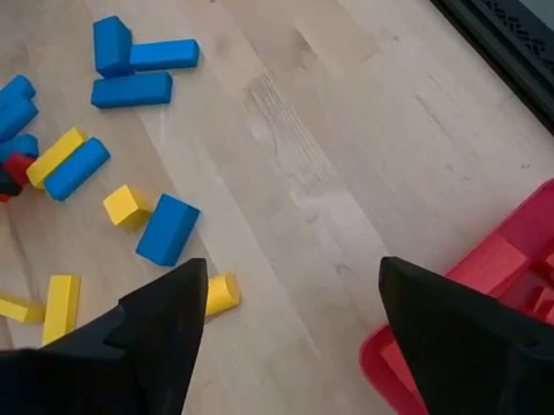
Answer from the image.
If the yellow block seen at (72, 138) were shoved to the right across the picture, would it head toward the edge or the middle? -> The middle.
Is there more horizontal room between the long blue block seen at (141, 88) and the left edge of the photo than between it and the right edge? -> No.
